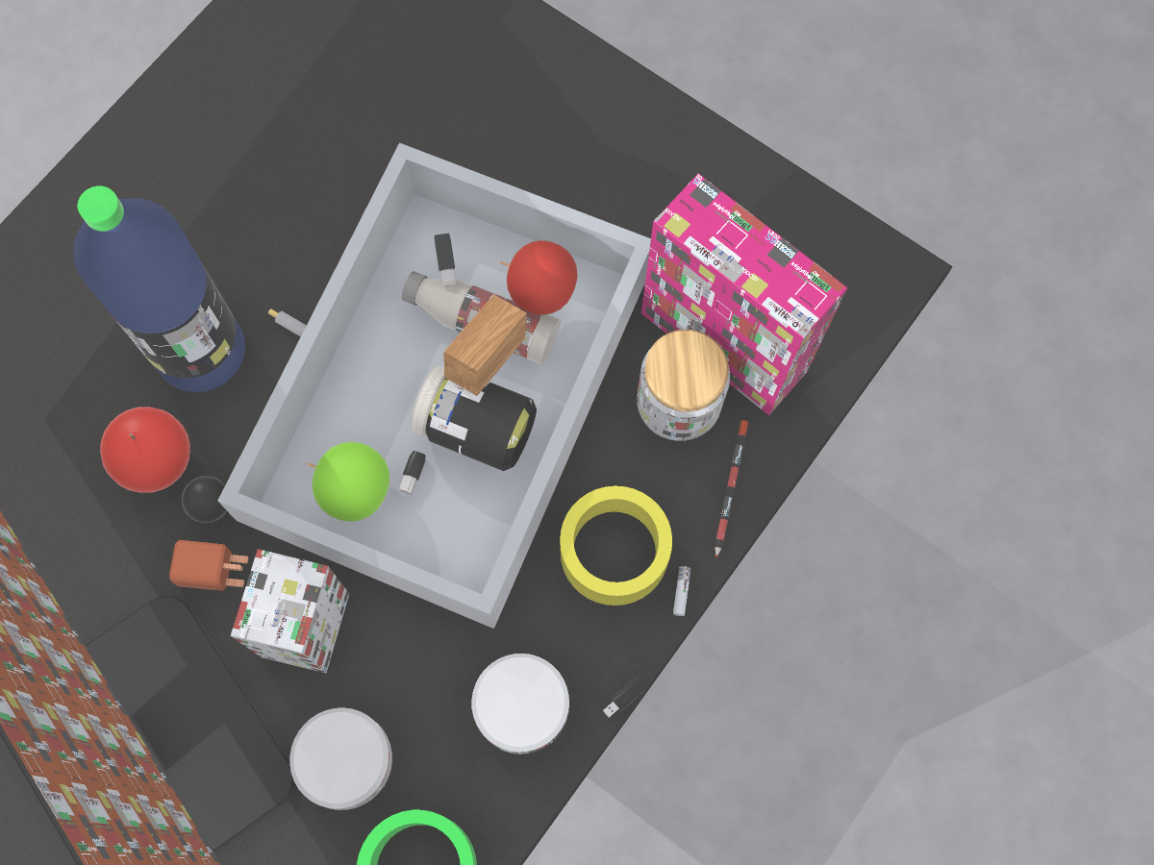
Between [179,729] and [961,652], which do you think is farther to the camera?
[961,652]

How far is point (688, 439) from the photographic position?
1338mm

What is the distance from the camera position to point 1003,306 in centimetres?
204.9

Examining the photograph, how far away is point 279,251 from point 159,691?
0.437m

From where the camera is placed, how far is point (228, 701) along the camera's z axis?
126.1cm

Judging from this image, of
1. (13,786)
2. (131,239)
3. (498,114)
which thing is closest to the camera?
(131,239)

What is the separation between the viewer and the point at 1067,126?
2.136 meters

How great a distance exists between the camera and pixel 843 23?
2185 millimetres

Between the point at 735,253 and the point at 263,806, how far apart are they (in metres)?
0.623

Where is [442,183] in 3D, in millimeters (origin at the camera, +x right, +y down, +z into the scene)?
(-128, -239, 1364)

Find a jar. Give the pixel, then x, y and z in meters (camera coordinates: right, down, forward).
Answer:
[474, 420], at (-0.092, -0.011, 1.274)

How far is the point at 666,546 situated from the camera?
126.6cm

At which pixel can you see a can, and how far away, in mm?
(340, 758), 1223 mm

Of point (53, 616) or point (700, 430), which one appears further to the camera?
point (700, 430)

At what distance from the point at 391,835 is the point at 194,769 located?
0.183 meters

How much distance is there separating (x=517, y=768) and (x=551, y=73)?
69.6cm

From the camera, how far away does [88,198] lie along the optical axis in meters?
1.074

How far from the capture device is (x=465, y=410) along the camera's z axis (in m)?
1.275

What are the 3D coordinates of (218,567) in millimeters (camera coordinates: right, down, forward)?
(-320, 121, 1274)
